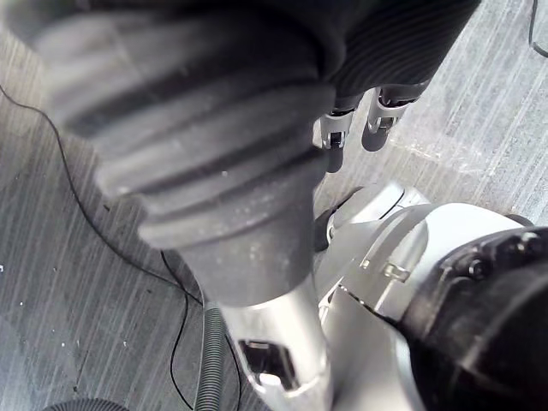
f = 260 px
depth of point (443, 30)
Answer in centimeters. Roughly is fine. about 8 centimeters
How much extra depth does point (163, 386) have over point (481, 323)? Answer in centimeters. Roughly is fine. about 58 centimeters
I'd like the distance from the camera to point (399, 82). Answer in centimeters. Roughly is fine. about 10 centimeters
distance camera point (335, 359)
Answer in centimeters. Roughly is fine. about 11 centimeters
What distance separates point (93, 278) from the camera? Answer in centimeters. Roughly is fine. about 70 centimeters
